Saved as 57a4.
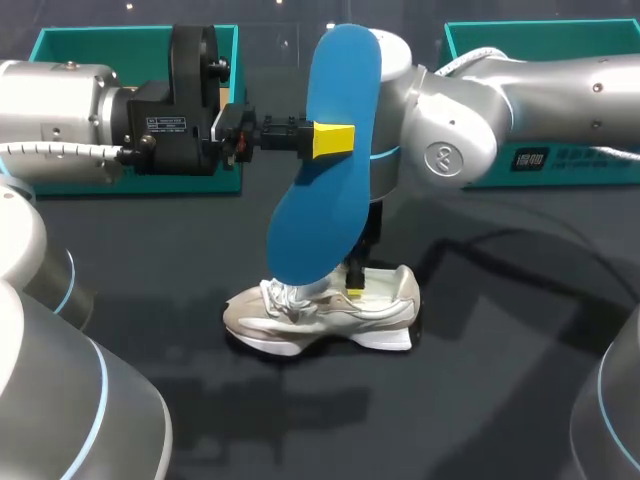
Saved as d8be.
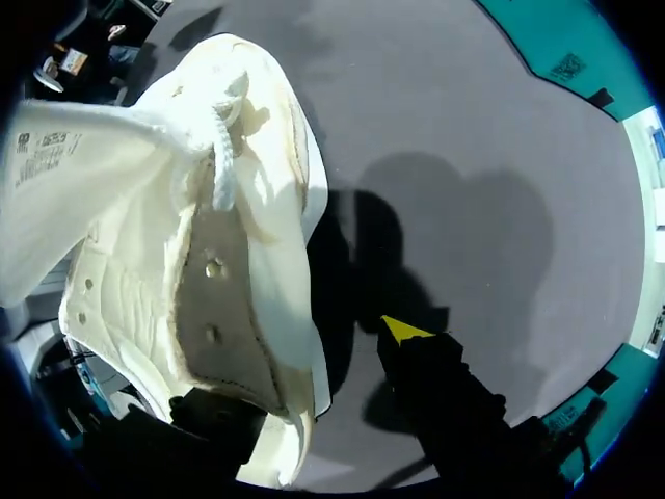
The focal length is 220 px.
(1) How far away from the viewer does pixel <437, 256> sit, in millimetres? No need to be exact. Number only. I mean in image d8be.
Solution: 128
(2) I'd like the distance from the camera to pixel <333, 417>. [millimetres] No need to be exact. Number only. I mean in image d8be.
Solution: 140
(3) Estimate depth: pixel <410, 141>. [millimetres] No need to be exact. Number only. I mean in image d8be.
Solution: 129
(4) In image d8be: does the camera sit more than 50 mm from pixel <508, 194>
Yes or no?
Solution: yes
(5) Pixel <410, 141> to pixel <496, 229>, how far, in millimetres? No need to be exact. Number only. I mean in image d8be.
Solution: 83
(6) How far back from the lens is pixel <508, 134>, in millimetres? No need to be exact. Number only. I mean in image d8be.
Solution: 117
